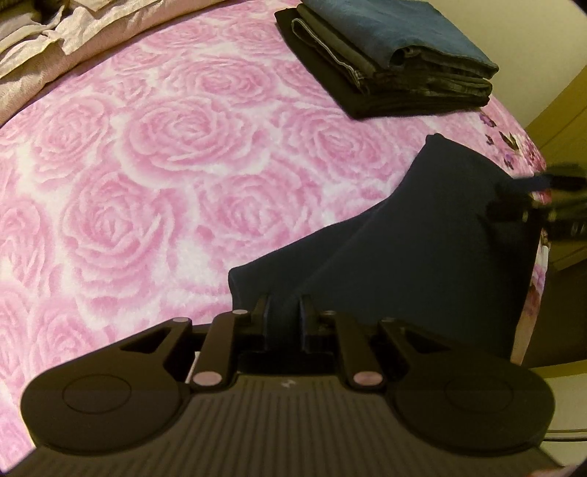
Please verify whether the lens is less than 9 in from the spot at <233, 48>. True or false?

False.

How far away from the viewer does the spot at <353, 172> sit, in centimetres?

Approx. 26.8 cm.

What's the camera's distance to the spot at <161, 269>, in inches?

Approx. 7.6 in.

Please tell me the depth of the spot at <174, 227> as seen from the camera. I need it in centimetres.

Approx. 20.8 cm.

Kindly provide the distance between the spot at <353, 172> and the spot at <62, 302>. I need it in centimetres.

Approx. 29.9 cm.

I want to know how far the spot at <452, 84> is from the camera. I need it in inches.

Approx. 11.9 in.

